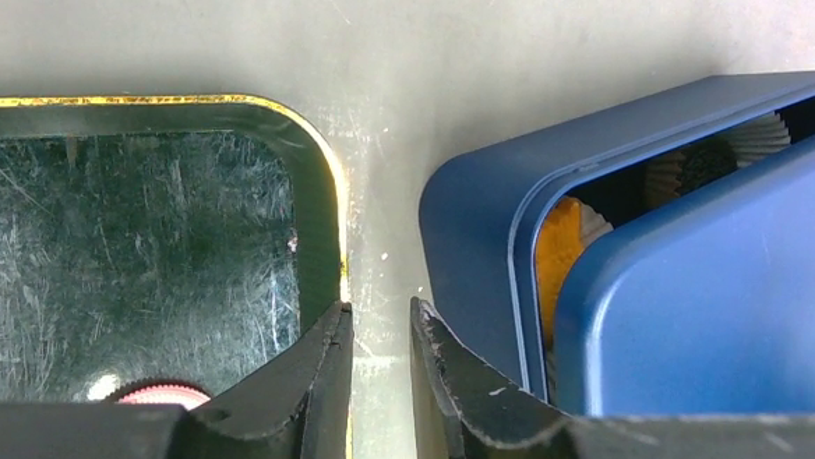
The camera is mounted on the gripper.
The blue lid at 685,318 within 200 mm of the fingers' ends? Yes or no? yes
